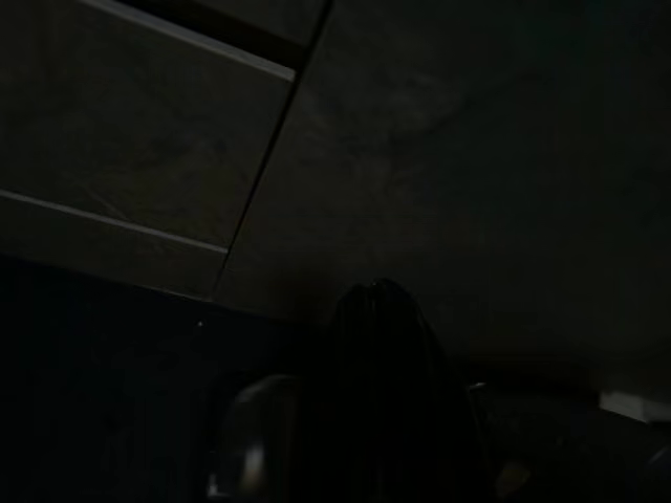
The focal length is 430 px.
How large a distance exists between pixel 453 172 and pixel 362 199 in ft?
0.22

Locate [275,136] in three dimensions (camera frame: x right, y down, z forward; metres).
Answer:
(-0.037, -0.061, 0.240)

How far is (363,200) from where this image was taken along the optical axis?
291 mm

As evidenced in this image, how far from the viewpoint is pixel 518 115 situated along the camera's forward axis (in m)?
0.20

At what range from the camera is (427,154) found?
237 mm

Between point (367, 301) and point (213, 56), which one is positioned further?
point (213, 56)

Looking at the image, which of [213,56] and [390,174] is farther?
[390,174]

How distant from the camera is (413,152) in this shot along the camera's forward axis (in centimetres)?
23.6

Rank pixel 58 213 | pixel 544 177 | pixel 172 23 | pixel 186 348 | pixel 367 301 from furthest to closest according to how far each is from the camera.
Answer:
pixel 186 348 → pixel 58 213 → pixel 544 177 → pixel 172 23 → pixel 367 301

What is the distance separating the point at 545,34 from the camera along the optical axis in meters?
0.16

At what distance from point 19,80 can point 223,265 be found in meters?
0.26

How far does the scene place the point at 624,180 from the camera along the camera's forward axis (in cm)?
23.5

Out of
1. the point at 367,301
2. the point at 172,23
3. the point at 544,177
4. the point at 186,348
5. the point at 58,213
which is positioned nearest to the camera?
the point at 367,301

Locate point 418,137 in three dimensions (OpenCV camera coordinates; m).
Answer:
(0.041, -0.056, 0.225)

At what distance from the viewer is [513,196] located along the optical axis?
0.866ft

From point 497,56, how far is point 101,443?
0.65 meters

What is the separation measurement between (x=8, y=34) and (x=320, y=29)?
0.15m

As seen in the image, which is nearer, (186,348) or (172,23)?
(172,23)

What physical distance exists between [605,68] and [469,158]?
3.03 inches

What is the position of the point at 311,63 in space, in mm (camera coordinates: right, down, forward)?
(-13, -81, 190)

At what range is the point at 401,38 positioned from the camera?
0.17 meters

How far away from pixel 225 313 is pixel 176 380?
118 millimetres

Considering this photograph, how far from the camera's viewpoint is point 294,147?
0.25 m
